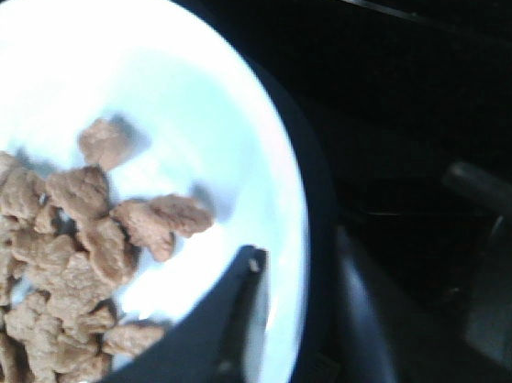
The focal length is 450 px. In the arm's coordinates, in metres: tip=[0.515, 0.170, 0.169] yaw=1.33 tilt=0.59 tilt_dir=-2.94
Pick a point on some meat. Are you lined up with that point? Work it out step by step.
Meat: at (105, 145)
Where the gripper would land: (319, 269)
Offset right in the picture ≈ -0.081 m
Offset up in the picture ≈ 0.044 m
Picture right, in the arm's axes = (cos(yaw), sin(yaw)) = (cos(1.33), sin(1.33)) = (0.238, 0.971)
Picture up, in the arm's axes = (-sin(yaw), cos(yaw)) = (-0.971, 0.238)
Move = offset right × picture right + offset up × picture up = -0.081 × (0.238, 0.971) + 0.044 × (-0.971, 0.238) = (-0.062, -0.068) m
New position = tip + move = (0.515, 0.170) + (-0.062, -0.068) = (0.453, 0.102) m
Length of the move = √((-0.062)² + (-0.068)²) = 0.092 m
Lined up (within 0.02 m)? 0.092 ≥ 0.02, so no
